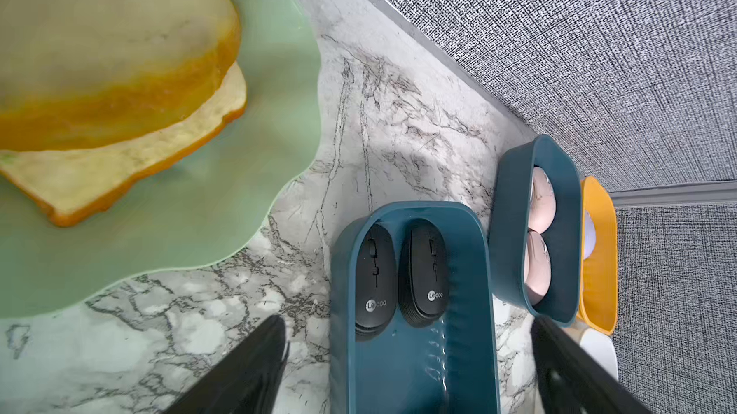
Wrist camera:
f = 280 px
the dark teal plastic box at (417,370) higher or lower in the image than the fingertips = lower
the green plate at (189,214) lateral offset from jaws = left 13 cm
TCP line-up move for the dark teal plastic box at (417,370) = right 2 cm, down 21 cm
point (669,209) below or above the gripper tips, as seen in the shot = above
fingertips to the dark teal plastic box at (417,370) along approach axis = 11 cm
